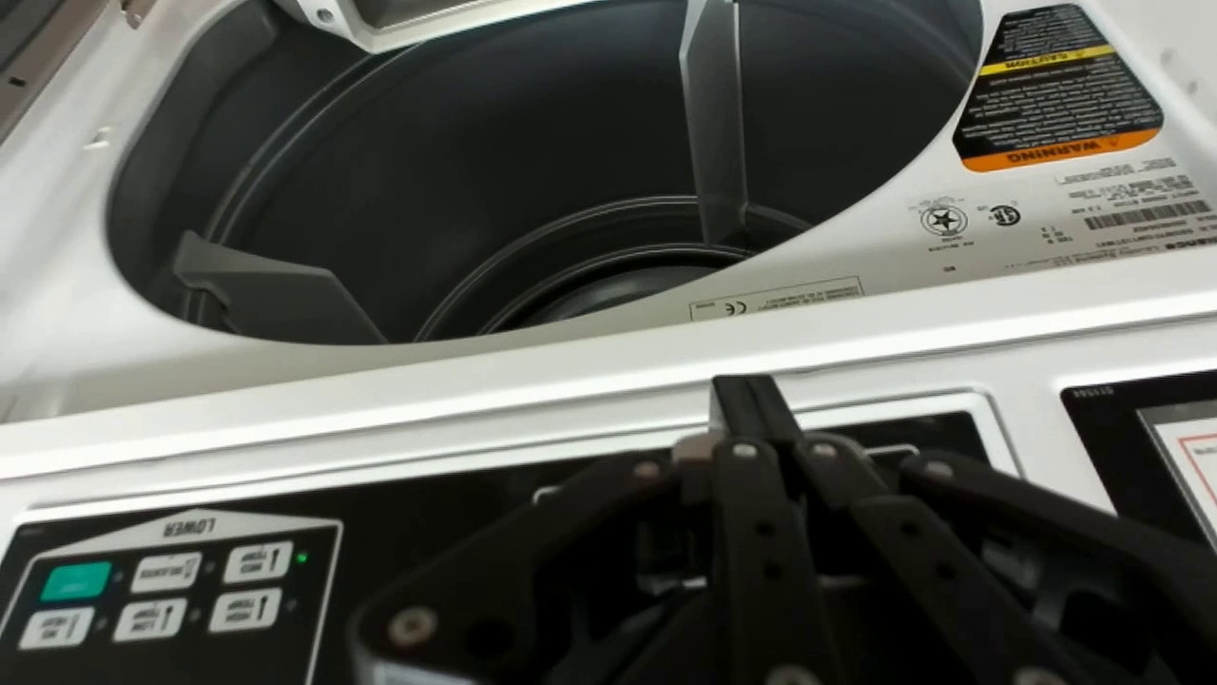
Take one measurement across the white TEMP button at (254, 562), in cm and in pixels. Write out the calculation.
Actual size ≈ 2.3 cm
Edges: (225, 566), (290, 558)
Apparent size = √((290 − 225)² + (566 − 558)²) = 65 px
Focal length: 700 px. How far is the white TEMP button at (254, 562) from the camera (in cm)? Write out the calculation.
Distance = focal length × actual size ÷ apparent size = 700 × 2.3 ÷ 65 = 24.8 cm
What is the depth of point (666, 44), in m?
0.779
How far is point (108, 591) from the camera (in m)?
0.238
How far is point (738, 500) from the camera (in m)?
0.106
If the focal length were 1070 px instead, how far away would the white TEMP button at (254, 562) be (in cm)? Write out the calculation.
Distance = focal length × actual size ÷ apparent size = 1070 × 2.3 ÷ 65 = 37.9 cm
